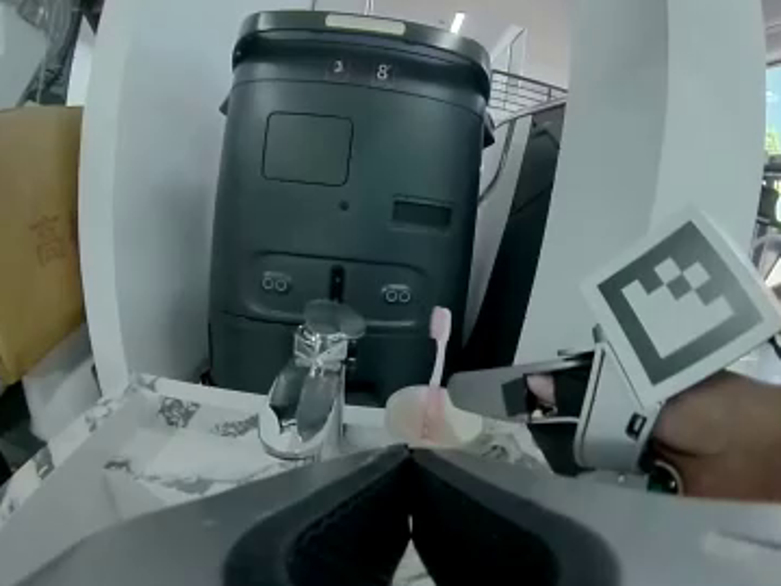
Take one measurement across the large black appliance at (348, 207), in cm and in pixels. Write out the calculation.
True size ≈ 51.1 cm
Opposite edges: (217, 194), (474, 221)
Apparent size = √((474 − 217)² + (221 − 194)²) = 258 px
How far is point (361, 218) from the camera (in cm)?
58.7
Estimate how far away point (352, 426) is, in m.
0.31
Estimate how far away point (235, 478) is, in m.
0.26
